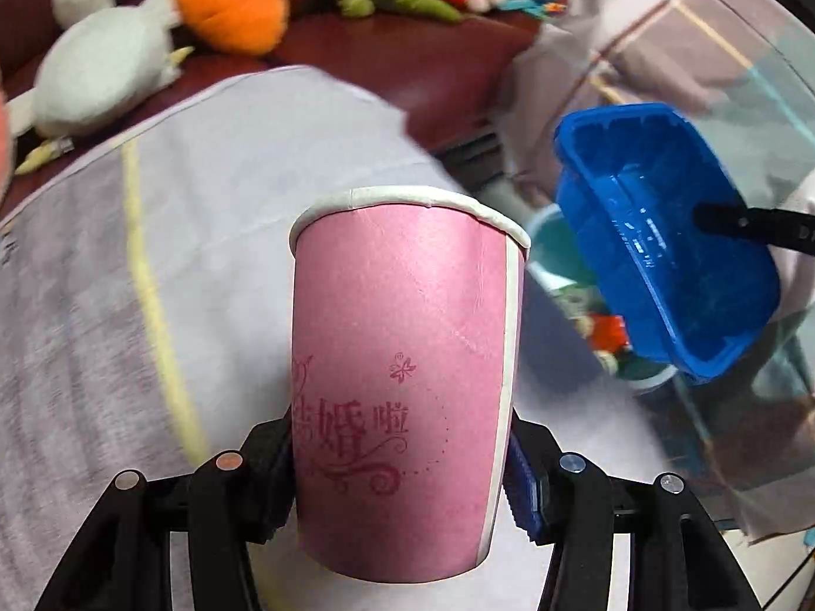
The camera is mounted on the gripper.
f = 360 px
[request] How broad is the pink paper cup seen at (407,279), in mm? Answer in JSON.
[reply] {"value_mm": 53}
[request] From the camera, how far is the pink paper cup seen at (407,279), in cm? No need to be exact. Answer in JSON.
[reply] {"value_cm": 7}
